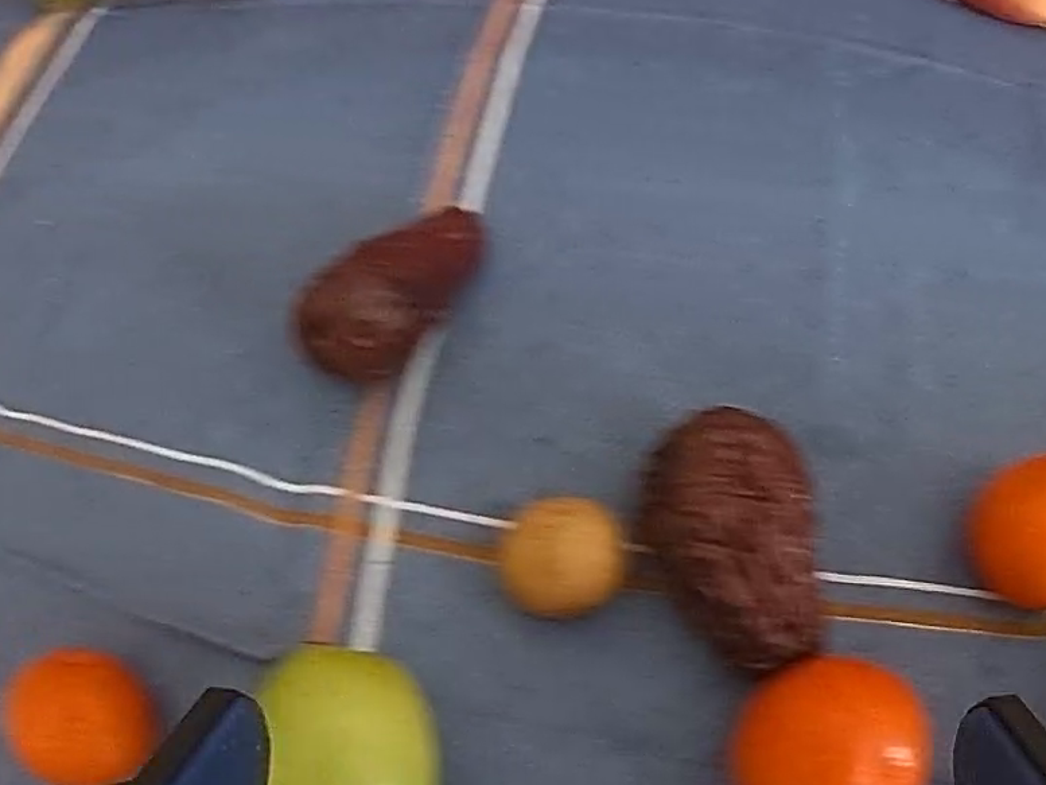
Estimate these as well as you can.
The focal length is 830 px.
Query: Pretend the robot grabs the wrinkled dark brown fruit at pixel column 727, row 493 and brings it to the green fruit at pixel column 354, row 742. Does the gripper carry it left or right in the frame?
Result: left
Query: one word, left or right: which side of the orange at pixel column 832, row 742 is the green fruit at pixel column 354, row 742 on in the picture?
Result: left
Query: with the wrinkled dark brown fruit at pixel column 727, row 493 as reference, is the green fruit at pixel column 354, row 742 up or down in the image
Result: down
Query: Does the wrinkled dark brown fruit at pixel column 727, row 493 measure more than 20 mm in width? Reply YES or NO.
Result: YES
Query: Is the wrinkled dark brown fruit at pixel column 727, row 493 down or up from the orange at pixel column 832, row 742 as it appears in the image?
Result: up
